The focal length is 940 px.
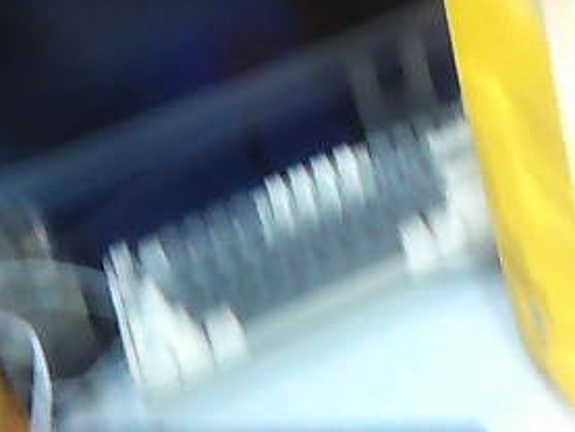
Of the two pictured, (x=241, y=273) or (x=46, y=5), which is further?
(x=241, y=273)

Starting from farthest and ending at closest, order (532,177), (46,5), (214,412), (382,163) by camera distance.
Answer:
(382,163)
(214,412)
(46,5)
(532,177)

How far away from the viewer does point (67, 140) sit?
56.9 cm

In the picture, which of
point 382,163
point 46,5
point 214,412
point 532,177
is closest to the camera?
point 532,177

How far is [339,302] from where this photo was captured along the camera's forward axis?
2.066 ft

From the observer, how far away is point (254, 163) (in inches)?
29.61

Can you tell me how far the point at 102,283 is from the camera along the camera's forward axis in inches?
27.40

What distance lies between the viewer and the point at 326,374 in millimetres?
614

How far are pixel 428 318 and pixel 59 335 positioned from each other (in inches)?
9.73

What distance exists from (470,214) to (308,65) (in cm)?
15.6

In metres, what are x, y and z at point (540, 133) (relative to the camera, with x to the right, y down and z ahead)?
(0.109, -0.035, 0.396)

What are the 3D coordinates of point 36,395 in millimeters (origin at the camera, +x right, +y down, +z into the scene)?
(-159, 113, 624)

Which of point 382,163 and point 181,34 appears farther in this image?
point 382,163

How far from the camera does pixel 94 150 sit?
57.7cm

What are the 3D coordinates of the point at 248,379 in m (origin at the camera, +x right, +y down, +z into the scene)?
(-0.026, 0.107, 0.635)

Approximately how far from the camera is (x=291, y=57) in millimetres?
586

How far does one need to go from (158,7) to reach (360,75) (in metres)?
0.213

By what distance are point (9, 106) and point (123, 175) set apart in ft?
0.585

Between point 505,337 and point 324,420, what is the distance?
12.4 centimetres

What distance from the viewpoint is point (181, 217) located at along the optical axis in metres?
0.754

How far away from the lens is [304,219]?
0.686 m

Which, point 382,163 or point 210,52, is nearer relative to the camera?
point 210,52

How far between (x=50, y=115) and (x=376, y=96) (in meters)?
0.270
